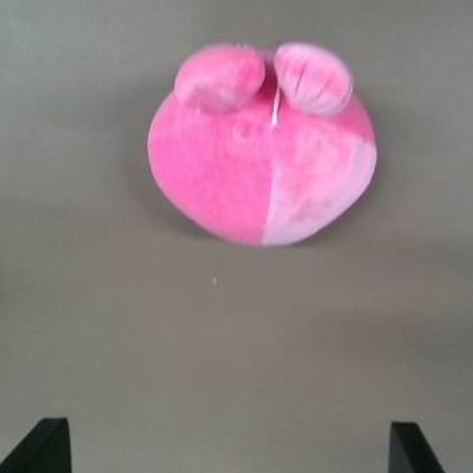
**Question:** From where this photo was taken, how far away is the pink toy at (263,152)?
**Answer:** I'd say 37.8 centimeters.

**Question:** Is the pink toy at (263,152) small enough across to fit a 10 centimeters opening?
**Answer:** No

